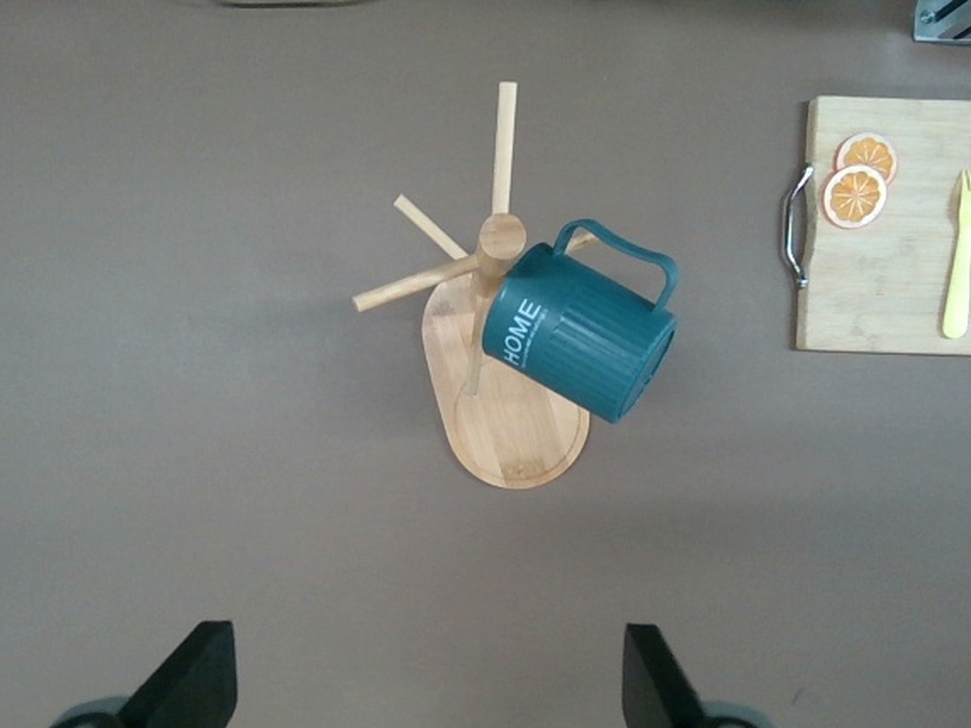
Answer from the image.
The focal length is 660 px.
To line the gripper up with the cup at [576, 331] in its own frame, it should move 71 mm right and 91 mm up.
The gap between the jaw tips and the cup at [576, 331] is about 254 mm.
